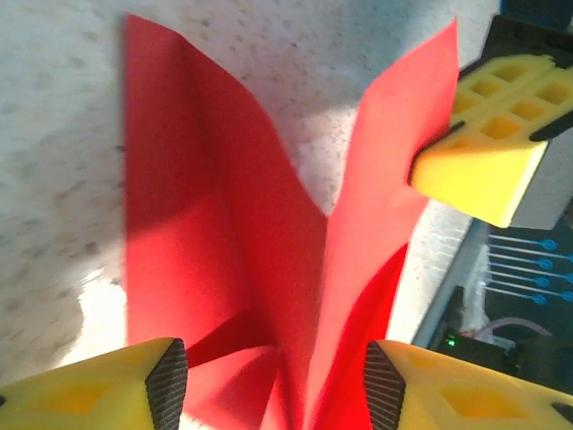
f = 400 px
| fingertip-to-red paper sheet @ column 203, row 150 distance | 6.1 cm |
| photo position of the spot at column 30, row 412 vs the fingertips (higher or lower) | lower |
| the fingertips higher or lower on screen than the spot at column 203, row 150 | lower |
